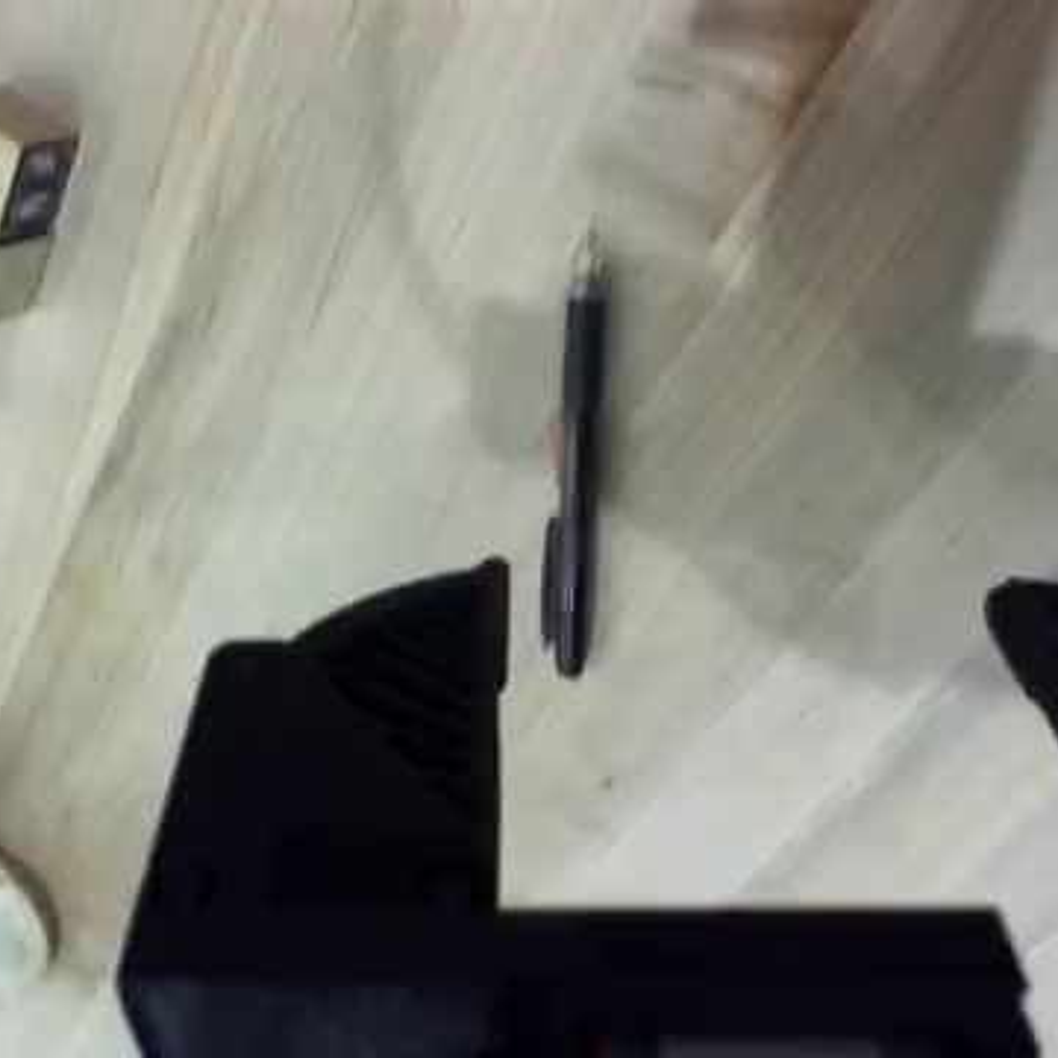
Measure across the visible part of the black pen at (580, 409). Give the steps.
Actual size ≈ 13.6 cm
Edge pixels: (561, 674), (593, 246)
Size in pixels = √((593 - 561)² + (674 - 246)²) = 429 px
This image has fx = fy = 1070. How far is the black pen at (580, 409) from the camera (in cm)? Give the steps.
Distance from the camera = focal length × actual size / size in pixels = 1070 × 13.6 / 429 = 33.9 cm
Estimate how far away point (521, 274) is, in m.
0.31
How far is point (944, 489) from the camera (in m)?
0.31
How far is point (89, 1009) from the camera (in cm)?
48.9
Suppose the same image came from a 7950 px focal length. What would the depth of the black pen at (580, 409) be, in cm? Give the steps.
Distance from the camera = focal length × actual size / size in pixels = 7950 × 13.6 / 429 = 252.0 cm
